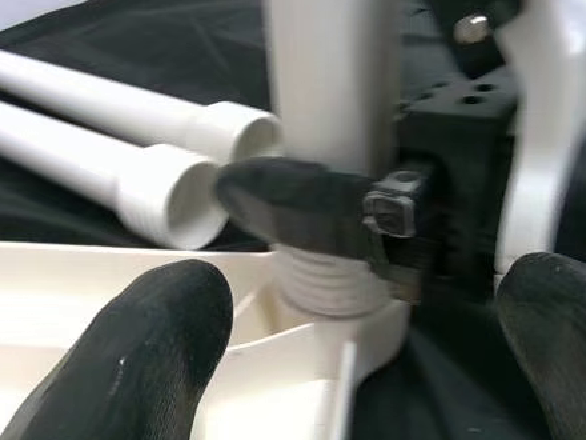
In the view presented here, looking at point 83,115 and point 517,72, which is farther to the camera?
point 83,115

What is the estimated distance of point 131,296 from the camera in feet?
0.260

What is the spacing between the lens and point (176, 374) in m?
0.074

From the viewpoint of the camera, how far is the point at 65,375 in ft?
0.205

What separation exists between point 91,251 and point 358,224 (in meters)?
0.126

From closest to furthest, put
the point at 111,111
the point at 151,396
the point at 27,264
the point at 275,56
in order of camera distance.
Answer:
1. the point at 151,396
2. the point at 275,56
3. the point at 27,264
4. the point at 111,111

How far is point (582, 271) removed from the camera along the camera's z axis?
79 millimetres

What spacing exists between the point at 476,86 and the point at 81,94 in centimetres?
28.0

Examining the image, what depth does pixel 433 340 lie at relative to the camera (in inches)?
8.11

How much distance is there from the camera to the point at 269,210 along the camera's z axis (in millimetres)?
156

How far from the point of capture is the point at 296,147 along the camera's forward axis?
15.4 centimetres

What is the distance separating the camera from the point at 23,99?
1.302ft

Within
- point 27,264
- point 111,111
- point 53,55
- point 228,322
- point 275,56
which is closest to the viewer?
point 228,322

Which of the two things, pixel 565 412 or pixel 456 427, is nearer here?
pixel 565 412

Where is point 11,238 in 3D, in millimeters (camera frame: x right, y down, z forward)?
(-137, 9, 269)

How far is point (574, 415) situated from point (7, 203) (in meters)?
0.287

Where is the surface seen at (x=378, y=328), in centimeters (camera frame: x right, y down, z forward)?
(3.0, 3.7, 18.2)

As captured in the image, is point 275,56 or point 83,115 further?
point 83,115

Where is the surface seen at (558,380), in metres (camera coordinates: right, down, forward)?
(0.040, 0.024, 0.078)

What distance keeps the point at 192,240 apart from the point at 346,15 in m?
0.146

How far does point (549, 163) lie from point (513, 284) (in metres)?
0.031

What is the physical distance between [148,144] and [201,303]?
0.785 ft

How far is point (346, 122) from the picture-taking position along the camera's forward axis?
14.4cm
